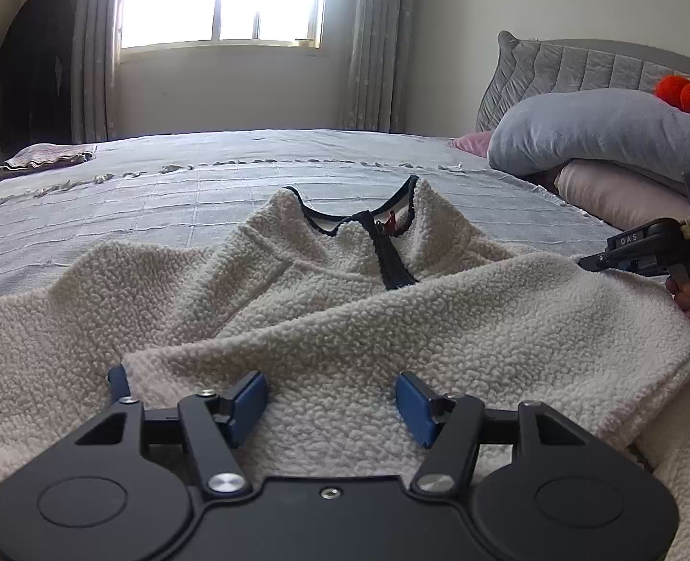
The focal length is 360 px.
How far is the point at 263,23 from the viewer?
1905mm

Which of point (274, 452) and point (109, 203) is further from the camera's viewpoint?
point (109, 203)

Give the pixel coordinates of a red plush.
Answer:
[682, 93]

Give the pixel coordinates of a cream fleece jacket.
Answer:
(338, 299)

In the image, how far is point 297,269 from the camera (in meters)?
0.25

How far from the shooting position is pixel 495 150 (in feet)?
3.13

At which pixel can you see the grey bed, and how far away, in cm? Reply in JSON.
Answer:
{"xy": [194, 189], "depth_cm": 47.4}

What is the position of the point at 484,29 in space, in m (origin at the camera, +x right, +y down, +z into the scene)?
(0.807, -1.439, 1.540)

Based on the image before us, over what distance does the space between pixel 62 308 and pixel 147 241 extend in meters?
0.15

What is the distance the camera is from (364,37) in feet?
6.28

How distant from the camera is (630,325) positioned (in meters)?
0.21

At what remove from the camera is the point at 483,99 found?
5.047 ft

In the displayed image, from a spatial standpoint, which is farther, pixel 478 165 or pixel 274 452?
pixel 478 165

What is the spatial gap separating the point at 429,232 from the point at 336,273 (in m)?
0.10

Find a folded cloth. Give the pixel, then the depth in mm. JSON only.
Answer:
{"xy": [46, 156], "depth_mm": 686}

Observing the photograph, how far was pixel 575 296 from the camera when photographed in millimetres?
232

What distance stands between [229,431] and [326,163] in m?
0.66

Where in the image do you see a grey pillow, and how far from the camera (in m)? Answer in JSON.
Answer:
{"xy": [601, 127], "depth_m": 0.578}

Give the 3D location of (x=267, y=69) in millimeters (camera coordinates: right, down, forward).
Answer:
(-484, -1368, 1961)

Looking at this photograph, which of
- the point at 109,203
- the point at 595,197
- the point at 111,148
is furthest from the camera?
the point at 111,148

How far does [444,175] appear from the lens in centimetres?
74.9

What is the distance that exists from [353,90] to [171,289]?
2.26 m
